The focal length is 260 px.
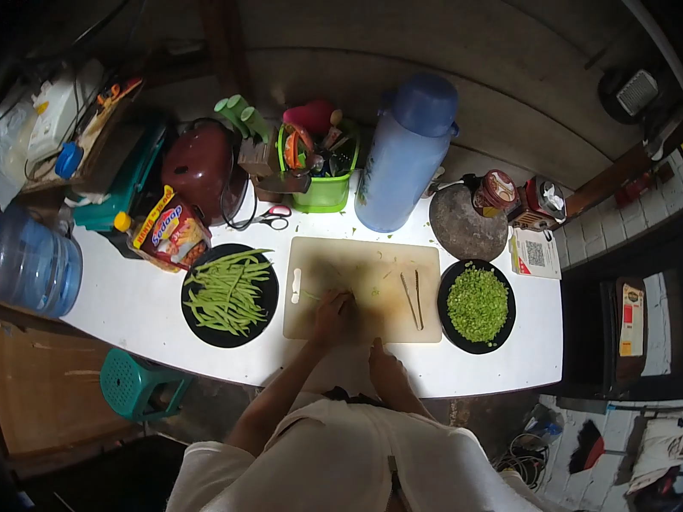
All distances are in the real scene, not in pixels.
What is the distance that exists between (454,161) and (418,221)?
184 millimetres

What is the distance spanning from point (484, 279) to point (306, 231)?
431 millimetres

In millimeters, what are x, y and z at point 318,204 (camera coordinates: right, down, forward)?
(-54, -121, 604)

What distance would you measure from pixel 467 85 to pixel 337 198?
1.235 feet

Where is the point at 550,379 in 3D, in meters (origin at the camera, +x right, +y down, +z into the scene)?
(0.609, 0.349, 0.517)

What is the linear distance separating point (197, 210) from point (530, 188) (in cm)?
82.9

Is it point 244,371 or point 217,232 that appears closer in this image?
point 244,371

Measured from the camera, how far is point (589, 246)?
1.114 metres

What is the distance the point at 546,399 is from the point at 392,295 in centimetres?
160.3

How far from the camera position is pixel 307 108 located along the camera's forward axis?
45.0cm

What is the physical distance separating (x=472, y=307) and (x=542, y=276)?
1.059 ft

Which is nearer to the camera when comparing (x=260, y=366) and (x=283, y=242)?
(x=260, y=366)

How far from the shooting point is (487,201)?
1.736ft

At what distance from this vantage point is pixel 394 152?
1.288 feet

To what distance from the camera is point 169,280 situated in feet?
1.682

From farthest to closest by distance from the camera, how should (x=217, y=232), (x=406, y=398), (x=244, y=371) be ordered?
(x=217, y=232), (x=244, y=371), (x=406, y=398)

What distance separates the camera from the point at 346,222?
622mm

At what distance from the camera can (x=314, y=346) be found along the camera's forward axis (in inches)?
17.92

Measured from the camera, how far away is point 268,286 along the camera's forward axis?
1.744 ft

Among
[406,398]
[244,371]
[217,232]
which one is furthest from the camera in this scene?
[217,232]

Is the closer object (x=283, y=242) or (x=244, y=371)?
(x=244, y=371)

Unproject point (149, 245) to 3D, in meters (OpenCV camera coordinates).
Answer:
(-0.370, -0.026, 0.405)

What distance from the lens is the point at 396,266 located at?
1.904 feet
